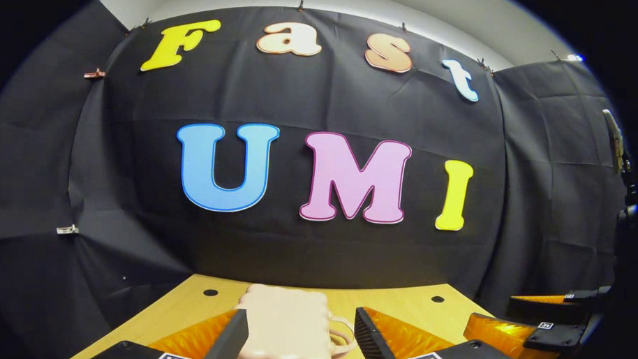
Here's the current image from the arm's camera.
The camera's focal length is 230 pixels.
**Question:** Give me the range from the camera to pixel <458, 178>. Reply in plain English.
**Answer:** That's 0.756 m.

**Question:** Please report the distance between the lens and pixel <230, 170>. Reply in plain English.
**Answer:** Roughly 0.661 m from the viewpoint.

**Question:** I want to know how far pixel <293, 188> is from the camera. Reply in plain English.
**Answer:** About 0.694 m.

**Question:** Give the depth of pixel <376, 188> relative to the camera. Reply in plain English.
**Answer:** 0.719 m, roughly.

**Question:** Estimate the camera's range to pixel <341, 247>. Reply in plain English.
**Answer:** 0.727 m from the camera.

**Question:** So how far away from us is pixel <189, 267> in this picture? Reply in plain English.
**Answer:** It's 0.683 m away.

